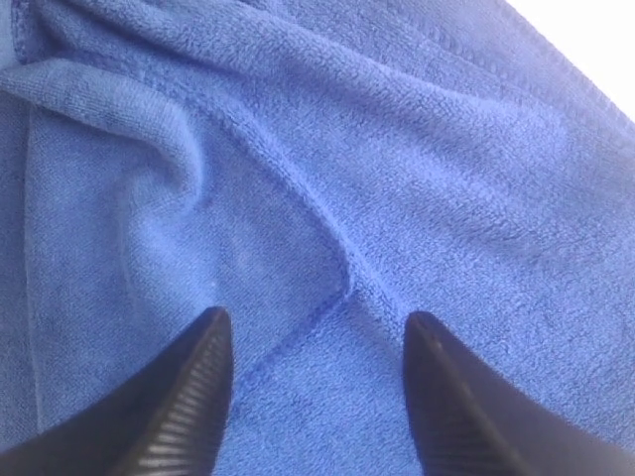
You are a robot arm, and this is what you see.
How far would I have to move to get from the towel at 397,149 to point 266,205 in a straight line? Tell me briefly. 5.3 centimetres or so.
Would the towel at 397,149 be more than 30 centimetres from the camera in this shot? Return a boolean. false
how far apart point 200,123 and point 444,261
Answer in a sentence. The distance is about 10.3 centimetres.
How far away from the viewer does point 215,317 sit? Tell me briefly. Depth: 10.8 centimetres.
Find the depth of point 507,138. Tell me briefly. 18.0 centimetres or so.
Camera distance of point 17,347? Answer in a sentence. The camera is 19.0 centimetres from point 17,347.
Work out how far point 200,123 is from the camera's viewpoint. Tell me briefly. 17.8 centimetres.
